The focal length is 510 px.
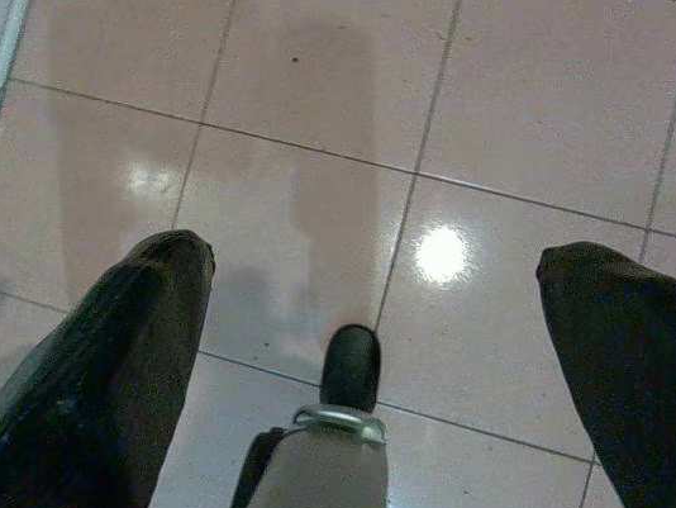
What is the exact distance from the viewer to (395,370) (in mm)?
644

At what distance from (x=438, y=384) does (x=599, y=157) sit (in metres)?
0.34

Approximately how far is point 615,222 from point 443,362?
0.27m

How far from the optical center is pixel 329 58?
64.8cm

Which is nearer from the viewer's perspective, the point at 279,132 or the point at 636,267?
the point at 636,267

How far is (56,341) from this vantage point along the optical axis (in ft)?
0.21

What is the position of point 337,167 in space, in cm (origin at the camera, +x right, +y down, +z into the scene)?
(-0.1, -10.9, 64.8)

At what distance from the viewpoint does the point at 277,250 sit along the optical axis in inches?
25.57

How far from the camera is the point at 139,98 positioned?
653mm

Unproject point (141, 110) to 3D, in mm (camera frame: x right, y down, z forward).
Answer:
(-255, -185, 653)

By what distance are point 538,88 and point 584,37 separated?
8.4cm

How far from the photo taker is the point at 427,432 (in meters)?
0.65

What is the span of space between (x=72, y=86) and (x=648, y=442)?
739 millimetres

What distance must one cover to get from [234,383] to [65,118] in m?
0.41

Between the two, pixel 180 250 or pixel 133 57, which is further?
pixel 133 57

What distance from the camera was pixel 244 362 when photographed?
650 mm

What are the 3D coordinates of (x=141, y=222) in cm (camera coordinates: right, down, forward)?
(-25.3, -4.1, 65.4)

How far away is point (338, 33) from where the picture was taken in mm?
647

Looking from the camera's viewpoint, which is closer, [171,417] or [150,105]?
[171,417]

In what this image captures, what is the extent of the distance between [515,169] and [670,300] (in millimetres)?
605

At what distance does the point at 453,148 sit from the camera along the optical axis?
64.4 centimetres
